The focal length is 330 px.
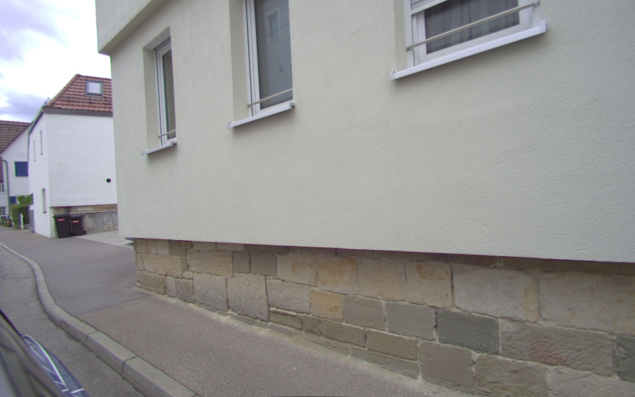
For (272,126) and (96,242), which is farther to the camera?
(96,242)

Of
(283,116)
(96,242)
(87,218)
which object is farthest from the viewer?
(87,218)

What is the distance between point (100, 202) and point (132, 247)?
7.49 m

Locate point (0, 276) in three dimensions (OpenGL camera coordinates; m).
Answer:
(-7.26, -1.77, -7.67)

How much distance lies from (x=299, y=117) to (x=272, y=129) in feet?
1.07

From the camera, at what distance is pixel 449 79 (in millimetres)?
2019

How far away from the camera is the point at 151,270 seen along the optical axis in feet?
55.6

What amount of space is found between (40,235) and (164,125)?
18.0 meters

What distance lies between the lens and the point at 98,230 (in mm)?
15722

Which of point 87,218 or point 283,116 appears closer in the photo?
point 283,116

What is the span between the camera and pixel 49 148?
15.0 metres

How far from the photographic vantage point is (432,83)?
82.6 inches

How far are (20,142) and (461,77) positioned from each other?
128ft

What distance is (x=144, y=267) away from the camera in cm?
1681

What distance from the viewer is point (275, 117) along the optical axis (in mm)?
2971

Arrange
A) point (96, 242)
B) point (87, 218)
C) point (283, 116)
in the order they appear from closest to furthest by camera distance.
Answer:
point (283, 116), point (96, 242), point (87, 218)

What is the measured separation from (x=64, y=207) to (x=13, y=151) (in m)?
21.0

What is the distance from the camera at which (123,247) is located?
1031 centimetres

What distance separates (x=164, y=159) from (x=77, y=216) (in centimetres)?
1380

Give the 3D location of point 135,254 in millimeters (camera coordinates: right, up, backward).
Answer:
(-4763, -1488, -8862)

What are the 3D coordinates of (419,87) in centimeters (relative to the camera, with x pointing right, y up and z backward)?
(70, 69, -214)

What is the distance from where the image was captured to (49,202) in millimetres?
14918
